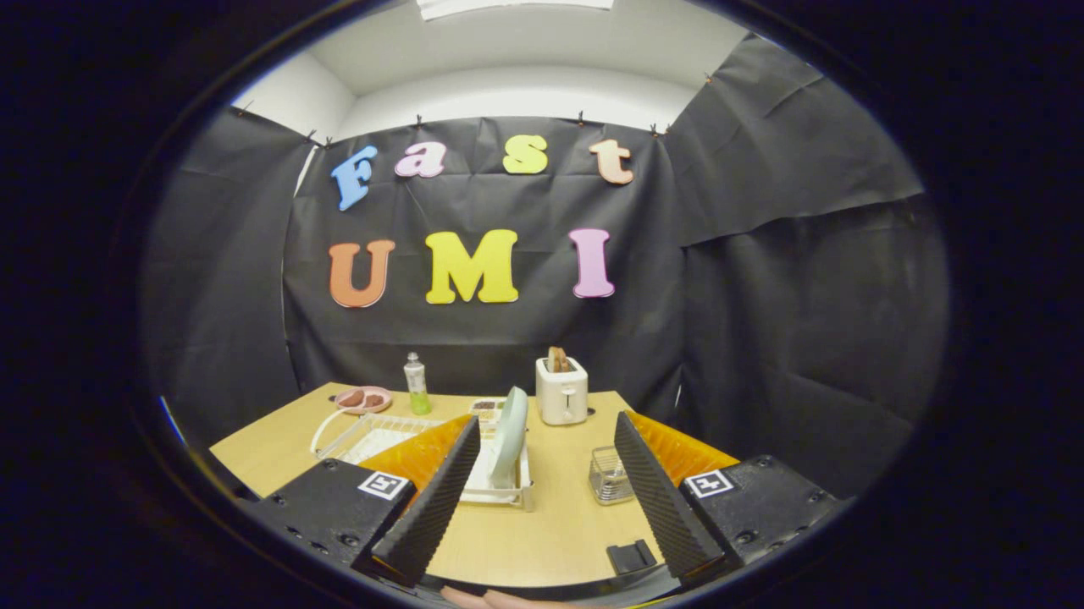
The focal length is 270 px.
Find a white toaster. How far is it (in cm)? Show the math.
Pixel: (559, 386)
Endpoints: (535, 391), (587, 391)
Apparent size = 587 - 535 = 52 px
Real size ~ 13.5 cm
Depth = focal length * real size / apparent size = 270 * 13.5 / 52 = 70.1 cm
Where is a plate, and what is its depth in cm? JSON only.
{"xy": [370, 390], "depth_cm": 76.7}
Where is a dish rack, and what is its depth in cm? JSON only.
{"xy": [378, 432], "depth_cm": 50.8}
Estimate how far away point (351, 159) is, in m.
0.808
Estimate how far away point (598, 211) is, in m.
1.041
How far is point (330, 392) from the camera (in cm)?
71.4
